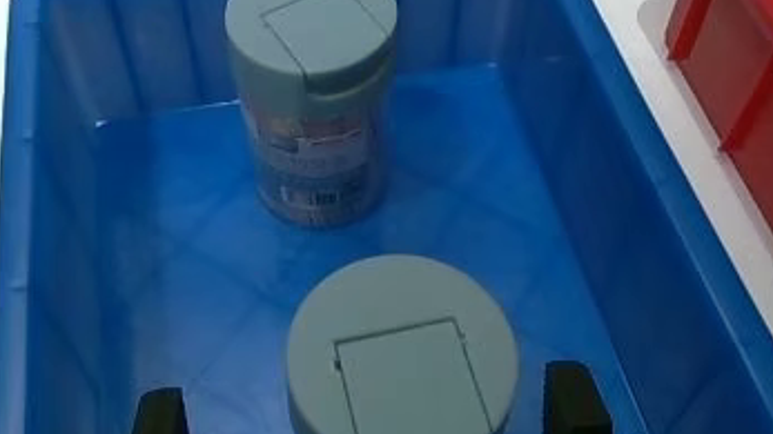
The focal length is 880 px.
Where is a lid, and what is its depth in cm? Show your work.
Position in the image: (308, 16)
Opposite edges: (232, 46), (395, 8)
Size in pixels = √((395 − 232)² + (46 − 8)²) = 167 px
Physical size ≈ 4.6 cm
Depth = focal length × physical size / size in pixels = 880 × 4.6 / 167 = 24.2 cm
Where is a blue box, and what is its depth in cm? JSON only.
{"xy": [143, 272], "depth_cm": 28.1}
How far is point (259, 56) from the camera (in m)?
0.23
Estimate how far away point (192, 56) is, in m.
0.30
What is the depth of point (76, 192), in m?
0.27
